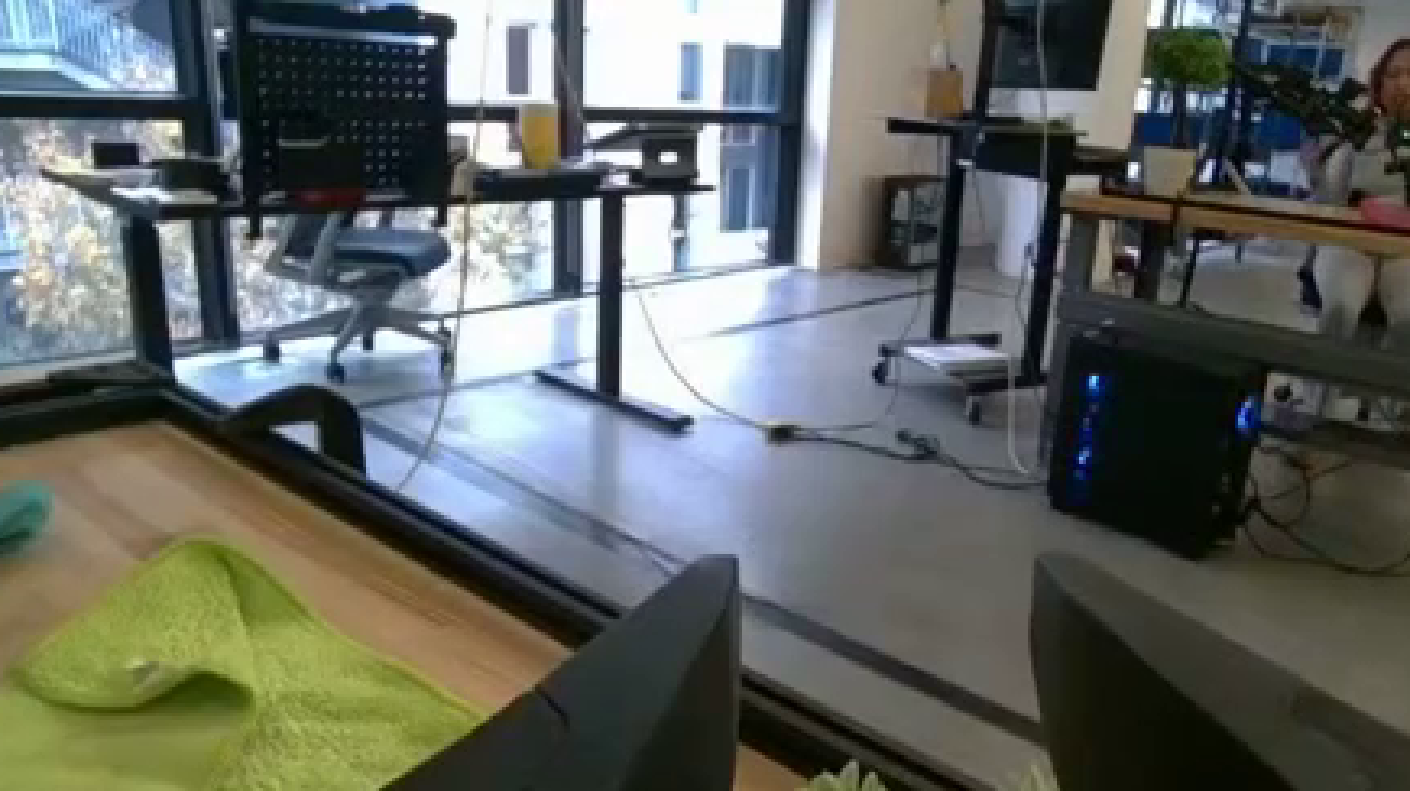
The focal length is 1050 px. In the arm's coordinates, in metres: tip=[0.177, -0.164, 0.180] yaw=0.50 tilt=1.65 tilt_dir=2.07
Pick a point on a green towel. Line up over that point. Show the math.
Green towel: pixel (192, 708)
Going straight down, the gripper lands: below the picture
Gap right in the picture ≈ -0.222 m
Gap up in the picture ≈ 0.246 m
Picture right, in the arm's axes = (cos(yaw), sin(yaw)) = (cos(0.50), sin(0.50)) = (0.878, 0.479)
Picture up, in the arm's axes = (-sin(yaw), cos(yaw)) = (-0.479, 0.878)
Move = gap right × picture right + gap up × picture up = -0.222 × (0.878, 0.479) + 0.246 × (-0.479, 0.878) = (-0.313, 0.110) m
Goal = tip + move = (0.177, -0.164) + (-0.313, 0.110) = (-0.136, -0.054) m
Length of the move = √((-0.313)² + 0.110²) = 0.332 m
Lined up before the move (within 0.02 m)? 0.332 ≥ 0.02, so no
